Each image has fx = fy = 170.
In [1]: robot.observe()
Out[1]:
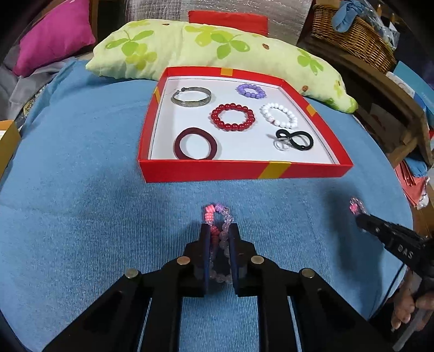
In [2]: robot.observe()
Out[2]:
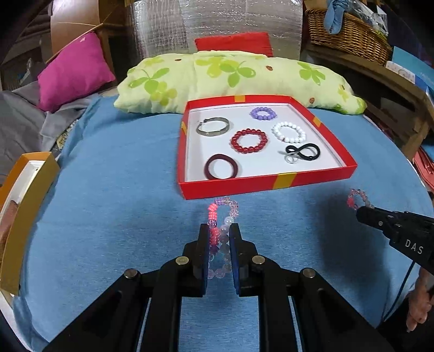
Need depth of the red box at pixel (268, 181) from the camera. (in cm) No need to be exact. About 19 cm
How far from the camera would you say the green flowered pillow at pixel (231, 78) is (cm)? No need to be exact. About 34 cm
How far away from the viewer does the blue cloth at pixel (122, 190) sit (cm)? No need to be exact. About 22 cm
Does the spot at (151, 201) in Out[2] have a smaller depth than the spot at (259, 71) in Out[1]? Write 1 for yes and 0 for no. 1
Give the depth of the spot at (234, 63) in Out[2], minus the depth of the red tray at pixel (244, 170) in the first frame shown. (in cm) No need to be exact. 19 cm
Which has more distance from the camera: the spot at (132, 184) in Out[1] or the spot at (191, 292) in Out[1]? The spot at (132, 184) in Out[1]
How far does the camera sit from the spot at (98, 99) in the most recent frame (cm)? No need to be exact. About 43 cm
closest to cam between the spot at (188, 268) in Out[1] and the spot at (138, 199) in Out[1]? The spot at (188, 268) in Out[1]
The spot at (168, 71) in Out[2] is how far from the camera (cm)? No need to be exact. About 34 cm
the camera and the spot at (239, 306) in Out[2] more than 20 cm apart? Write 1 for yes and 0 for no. 0
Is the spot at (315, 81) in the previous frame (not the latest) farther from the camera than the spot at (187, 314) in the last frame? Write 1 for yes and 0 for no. 1
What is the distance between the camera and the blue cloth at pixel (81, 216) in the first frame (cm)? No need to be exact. About 12 cm
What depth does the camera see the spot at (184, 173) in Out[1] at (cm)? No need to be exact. About 14 cm
